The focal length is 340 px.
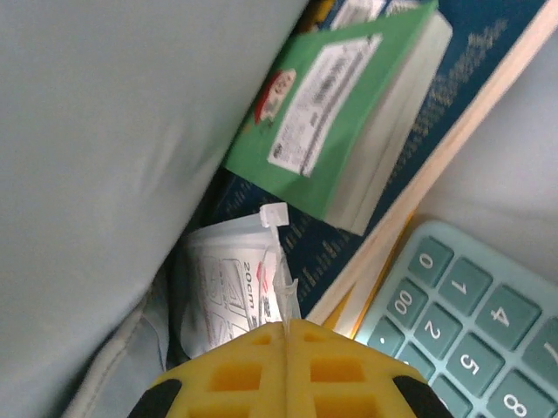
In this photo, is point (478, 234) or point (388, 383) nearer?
point (388, 383)

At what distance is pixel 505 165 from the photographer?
0.176 metres

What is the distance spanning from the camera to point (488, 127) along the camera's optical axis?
18.6 cm

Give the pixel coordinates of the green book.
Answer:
(323,131)

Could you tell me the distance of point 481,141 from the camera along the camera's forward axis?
18.7 centimetres

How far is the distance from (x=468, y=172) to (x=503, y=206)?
0.026 metres

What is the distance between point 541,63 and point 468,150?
54mm

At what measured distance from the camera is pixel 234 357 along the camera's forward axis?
0.071 m

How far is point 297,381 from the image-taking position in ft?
0.202

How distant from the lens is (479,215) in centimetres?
17.9

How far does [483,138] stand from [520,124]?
18 millimetres

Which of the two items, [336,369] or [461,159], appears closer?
[336,369]

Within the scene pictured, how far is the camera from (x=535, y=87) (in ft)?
0.570

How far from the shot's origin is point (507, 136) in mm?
178

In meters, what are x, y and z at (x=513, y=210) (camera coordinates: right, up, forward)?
(0.117, -0.001, 0.169)

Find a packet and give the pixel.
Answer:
(222,292)

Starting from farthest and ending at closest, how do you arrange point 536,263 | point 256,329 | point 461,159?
point 461,159, point 536,263, point 256,329

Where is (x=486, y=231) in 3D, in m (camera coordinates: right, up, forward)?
(0.106, -0.012, 0.175)
